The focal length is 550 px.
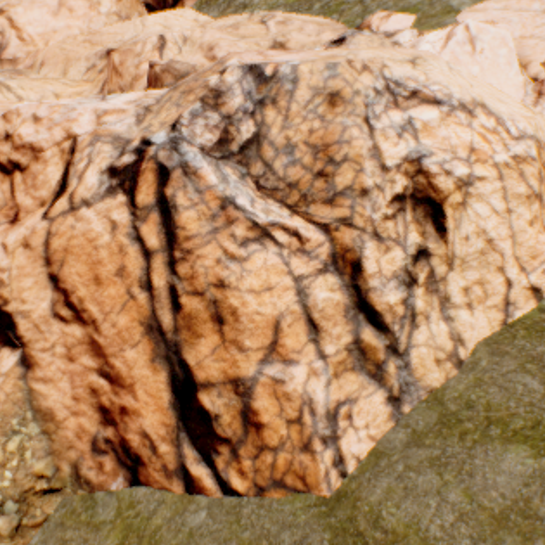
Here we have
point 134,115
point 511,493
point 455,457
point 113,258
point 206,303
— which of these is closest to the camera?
point 511,493

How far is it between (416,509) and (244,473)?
358 centimetres

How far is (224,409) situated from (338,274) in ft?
12.4

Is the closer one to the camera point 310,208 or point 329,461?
point 329,461

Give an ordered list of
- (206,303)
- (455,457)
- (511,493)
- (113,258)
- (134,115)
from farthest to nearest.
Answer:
(134,115)
(113,258)
(206,303)
(455,457)
(511,493)

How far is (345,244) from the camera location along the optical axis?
455 inches

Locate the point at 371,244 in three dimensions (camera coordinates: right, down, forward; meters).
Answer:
(2.00, -0.60, 11.61)

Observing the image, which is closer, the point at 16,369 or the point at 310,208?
the point at 310,208

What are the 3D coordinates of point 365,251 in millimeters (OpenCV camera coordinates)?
(1886, -453, 11558)

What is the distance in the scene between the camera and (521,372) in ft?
38.5

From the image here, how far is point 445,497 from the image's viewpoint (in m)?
10.2

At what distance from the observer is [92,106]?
1464 cm

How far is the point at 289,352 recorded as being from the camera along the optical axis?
450 inches

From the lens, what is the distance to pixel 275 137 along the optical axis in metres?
12.7

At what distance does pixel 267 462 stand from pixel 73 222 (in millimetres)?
7098

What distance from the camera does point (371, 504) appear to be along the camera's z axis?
10662 mm

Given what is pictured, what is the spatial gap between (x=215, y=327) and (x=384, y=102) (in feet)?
20.3

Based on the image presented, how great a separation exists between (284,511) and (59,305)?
6.99m

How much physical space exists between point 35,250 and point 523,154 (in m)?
11.9

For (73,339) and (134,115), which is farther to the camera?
(134,115)

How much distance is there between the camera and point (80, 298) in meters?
13.1

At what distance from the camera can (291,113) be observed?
41.6 feet

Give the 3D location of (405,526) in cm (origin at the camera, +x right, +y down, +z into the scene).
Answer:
(227, 439, 1002)
